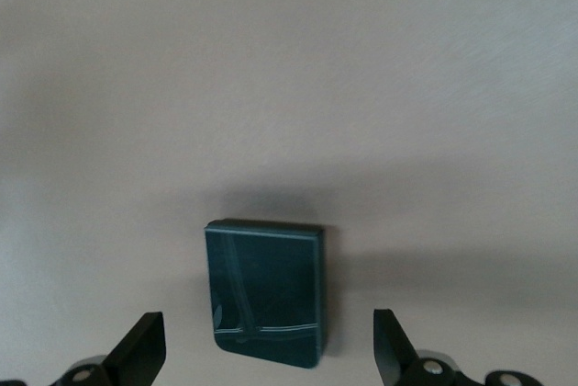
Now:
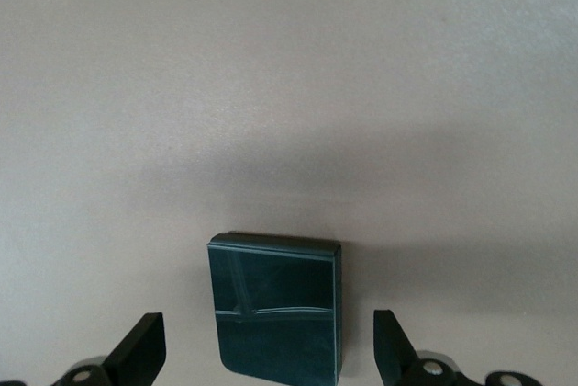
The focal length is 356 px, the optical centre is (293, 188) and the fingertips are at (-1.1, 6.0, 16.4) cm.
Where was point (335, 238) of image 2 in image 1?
[319, 223]
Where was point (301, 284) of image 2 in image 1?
[287, 263]
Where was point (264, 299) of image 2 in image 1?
[255, 278]
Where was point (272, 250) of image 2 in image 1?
[262, 231]
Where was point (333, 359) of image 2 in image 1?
[316, 335]
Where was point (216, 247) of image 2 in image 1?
[212, 230]
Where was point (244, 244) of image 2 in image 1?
[237, 227]
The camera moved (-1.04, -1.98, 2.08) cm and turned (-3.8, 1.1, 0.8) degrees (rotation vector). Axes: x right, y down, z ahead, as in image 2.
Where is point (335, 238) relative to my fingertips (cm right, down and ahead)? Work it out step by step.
In image 1: (319, 223)
Lens distortion: small
Corrected for the turn = (319, 223) rotated by (3.8, -1.1, -0.8) degrees = (312, 199)
Disparity in y = 199 − 238 = -39 px
Pixels from centre = 199 − 188 = 11 px
Depth = (focal length × move down − pixels from centre × move ahead) ÷ disparity = (356 × (-1.98) − 11 × 2.08) ÷ (-39) = (-704.88 − 22.88) ÷ (-39) = -727.76 ÷ (-39) = 18.7 cm
Right of the camera = (x − centre x) × depth ÷ focal length = (335 − 293) × 18.7 ÷ 356 = 2.2 cm
Down from the camera = (y − centre y) × depth ÷ focal length = (238 − 188) × 18.7 ÷ 356 = 2.6 cm
From the fingertips = (right, down, depth) − fingertips = (2.2, 2.6, 18.7) − (-1.1, 6.0, 16.4) = (3.3, -3.4, 2.3) cm
Between the fingers? no
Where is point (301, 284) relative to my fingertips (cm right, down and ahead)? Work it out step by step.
In image 1: (287, 263)
Lens distortion: small
Corrected for the turn = (287, 263) rotated by (3.8, -1.1, -0.8) degrees = (281, 239)
Disparity in y = 239 − 284 = -45 px
Pixels from centre = 239 − 188 = 51 px
Depth = (focal length × move down − pixels from centre × move ahead) ÷ disparity = (356 × (-1.98) − 51 × 2.08) ÷ (-45) = (-704.88 − 106.08) ÷ (-45) = -810.96 ÷ (-45) = 18.0 cm
Right of the camera = (x − centre x) × depth ÷ focal length = (301 − 293) × 18.0 ÷ 356 = 0.4 cm
Down from the camera = (y − centre y) × depth ÷ focal length = (284 − 188) × 18.0 ÷ 356 = 4.9 cm
From the fingertips = (right, down, depth) − fingertips = (0.4, 4.9, 18.0) − (-1.1, 6.0, 16.4) = (1.5, -1.1, 1.6) cm
Between the fingers? no
